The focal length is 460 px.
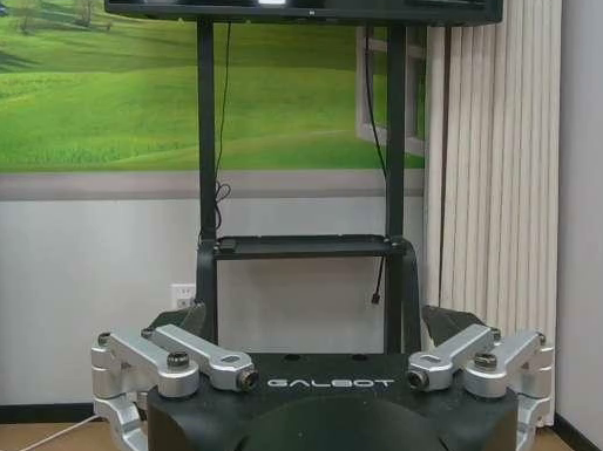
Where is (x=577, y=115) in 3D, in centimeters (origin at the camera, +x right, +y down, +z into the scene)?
(74.5, -29.9, 123.6)

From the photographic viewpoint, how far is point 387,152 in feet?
4.184

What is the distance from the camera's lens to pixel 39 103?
4.212 ft

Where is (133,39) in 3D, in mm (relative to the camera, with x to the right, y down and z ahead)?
(-482, -534, 1279)

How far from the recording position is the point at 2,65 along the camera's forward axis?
1.262m

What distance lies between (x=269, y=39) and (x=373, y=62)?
312 millimetres

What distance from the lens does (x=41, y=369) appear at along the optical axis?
54.77 inches

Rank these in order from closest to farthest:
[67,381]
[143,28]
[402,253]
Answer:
[402,253] → [143,28] → [67,381]

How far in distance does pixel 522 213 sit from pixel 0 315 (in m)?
1.546

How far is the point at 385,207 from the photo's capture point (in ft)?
4.591

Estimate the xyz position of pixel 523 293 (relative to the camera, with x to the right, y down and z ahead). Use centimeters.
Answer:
(62.4, 19.0, 130.5)

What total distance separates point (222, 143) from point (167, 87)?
0.226 metres

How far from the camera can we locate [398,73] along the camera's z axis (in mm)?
1230

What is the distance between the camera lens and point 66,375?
139.9 centimetres

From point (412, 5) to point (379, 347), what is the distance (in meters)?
0.985

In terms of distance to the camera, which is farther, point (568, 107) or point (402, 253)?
point (568, 107)

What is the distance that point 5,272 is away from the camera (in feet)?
4.406

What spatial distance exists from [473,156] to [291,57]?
58.4cm

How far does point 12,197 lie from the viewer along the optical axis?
4.311ft

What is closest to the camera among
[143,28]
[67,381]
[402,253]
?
[402,253]

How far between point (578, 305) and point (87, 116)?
1.475m

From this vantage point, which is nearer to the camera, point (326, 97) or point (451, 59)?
point (451, 59)
